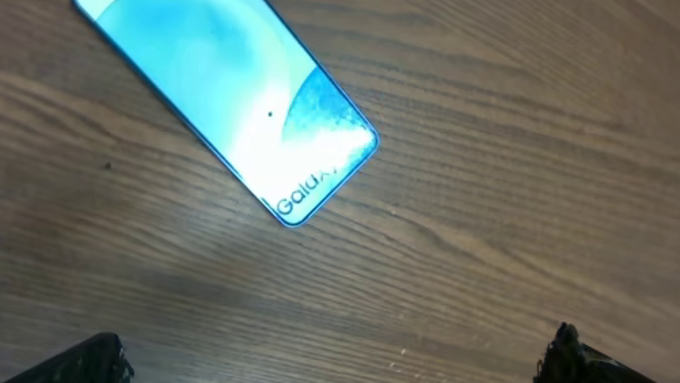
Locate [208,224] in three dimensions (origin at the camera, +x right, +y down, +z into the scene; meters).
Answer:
(-0.070, 0.018, 0.233)

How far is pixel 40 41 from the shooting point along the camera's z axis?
0.677 feet

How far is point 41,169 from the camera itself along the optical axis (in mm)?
207

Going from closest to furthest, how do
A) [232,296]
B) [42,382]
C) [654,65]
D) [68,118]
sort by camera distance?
[42,382], [68,118], [232,296], [654,65]

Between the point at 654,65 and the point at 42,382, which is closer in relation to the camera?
the point at 42,382

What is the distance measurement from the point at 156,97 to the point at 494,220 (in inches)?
8.67

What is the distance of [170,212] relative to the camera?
0.226 m

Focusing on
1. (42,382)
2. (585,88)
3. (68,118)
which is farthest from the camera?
(585,88)

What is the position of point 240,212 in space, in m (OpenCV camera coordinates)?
(-0.053, 0.011, 0.238)

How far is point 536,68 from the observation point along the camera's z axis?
30.7 centimetres

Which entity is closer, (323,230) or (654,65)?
(323,230)

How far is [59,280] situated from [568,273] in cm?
32.2

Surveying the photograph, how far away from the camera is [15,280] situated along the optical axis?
8.02 inches

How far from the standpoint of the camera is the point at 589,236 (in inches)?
12.85

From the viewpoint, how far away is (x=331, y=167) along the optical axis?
9.71 inches

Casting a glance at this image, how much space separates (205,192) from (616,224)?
11.95 inches

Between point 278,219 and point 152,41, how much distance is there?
0.108 meters

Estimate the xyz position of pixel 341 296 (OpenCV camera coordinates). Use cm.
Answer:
(0.1, 6.2, 25.9)

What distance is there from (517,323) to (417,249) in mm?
99

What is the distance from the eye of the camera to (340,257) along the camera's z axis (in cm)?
25.8

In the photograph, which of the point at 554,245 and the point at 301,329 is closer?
the point at 301,329

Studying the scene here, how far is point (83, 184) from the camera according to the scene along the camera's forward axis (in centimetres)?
21.3

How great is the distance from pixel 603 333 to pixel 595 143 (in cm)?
14.6
